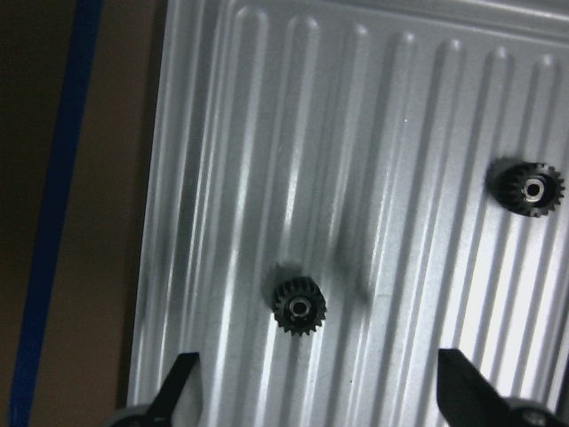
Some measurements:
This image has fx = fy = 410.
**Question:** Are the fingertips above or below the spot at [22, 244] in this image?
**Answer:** below

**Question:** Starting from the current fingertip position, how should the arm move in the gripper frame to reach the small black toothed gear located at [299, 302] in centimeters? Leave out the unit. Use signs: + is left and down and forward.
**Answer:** [0.7, -2.0, 1.0]

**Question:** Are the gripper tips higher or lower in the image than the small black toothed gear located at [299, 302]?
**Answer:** lower

